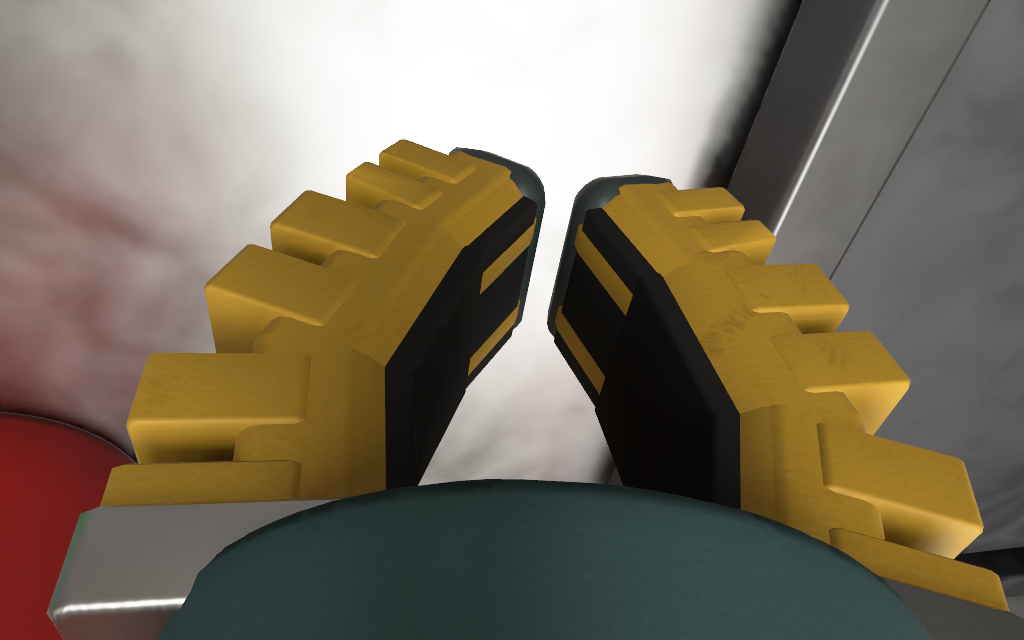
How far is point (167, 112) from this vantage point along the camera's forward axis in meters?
0.238

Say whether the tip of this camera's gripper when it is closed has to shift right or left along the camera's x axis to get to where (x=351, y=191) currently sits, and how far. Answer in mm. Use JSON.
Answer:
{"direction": "left", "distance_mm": 29}

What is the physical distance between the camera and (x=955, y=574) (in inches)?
2.60

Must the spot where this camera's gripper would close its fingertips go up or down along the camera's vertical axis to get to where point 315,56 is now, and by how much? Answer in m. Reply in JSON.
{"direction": "up", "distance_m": 0.079}

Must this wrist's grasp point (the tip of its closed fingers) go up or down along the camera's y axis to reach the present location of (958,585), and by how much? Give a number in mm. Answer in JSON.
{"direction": "down", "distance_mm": 31}

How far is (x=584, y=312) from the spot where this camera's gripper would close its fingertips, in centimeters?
0.9

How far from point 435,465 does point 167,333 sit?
16.1 cm

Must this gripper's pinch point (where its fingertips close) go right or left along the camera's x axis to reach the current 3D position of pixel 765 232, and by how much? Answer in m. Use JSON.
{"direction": "right", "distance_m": 0.032}

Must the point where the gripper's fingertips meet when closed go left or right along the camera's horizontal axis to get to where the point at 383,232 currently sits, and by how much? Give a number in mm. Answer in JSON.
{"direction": "left", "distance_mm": 22}

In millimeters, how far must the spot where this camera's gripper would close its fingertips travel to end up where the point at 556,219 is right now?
184

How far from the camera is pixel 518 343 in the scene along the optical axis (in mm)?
346

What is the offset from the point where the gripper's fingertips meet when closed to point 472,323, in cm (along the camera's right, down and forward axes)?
(-1.1, 0.7, -1.5)

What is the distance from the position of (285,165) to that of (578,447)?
0.235m

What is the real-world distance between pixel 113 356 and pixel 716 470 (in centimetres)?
29.9

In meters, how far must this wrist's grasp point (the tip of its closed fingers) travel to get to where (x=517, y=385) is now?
0.253

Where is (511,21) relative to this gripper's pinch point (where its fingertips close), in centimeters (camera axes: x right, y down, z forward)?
(-0.6, -9.2, 12.0)

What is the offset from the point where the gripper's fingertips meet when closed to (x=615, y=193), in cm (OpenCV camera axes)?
(1.0, -1.2, -0.9)

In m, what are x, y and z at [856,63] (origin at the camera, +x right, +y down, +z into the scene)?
(0.106, -0.079, 0.221)

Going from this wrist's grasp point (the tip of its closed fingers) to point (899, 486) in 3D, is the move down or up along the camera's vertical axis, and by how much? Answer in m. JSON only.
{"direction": "down", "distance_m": 0.024}

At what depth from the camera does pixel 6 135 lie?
23.4 centimetres
